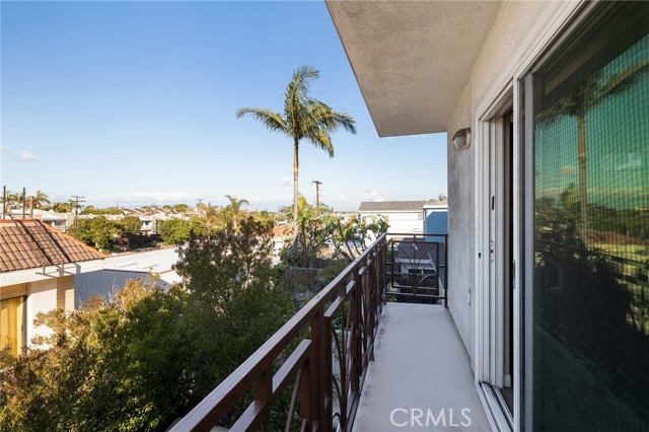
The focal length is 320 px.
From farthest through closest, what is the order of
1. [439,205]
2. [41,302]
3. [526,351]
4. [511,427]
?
[439,205] → [41,302] → [511,427] → [526,351]

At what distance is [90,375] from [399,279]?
200 inches

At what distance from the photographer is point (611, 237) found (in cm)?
85

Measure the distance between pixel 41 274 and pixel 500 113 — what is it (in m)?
7.62

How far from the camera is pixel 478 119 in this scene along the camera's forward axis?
2.21 m

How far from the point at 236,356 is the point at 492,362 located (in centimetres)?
299

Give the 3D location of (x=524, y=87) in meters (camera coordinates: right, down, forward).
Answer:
(0.88, -0.57, 1.40)

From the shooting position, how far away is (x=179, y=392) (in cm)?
424

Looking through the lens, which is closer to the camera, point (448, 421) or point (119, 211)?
point (448, 421)

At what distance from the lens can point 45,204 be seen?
25.5 meters

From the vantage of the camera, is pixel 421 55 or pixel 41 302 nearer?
pixel 421 55

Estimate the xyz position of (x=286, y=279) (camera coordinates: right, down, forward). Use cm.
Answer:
(-99, 165, 826)

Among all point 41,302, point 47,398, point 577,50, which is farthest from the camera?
point 41,302

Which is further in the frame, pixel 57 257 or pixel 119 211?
pixel 119 211

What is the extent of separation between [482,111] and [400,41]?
2.32 ft

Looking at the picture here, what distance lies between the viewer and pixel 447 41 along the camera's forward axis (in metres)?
2.03

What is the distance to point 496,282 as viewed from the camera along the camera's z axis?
6.86 feet

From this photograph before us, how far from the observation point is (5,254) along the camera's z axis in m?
5.57

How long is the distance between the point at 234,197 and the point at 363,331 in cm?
1246

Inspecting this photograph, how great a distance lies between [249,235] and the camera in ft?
17.2

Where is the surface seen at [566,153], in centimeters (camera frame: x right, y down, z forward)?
(81, -21, 107)

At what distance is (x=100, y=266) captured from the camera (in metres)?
7.11

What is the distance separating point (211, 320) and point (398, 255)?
334 centimetres
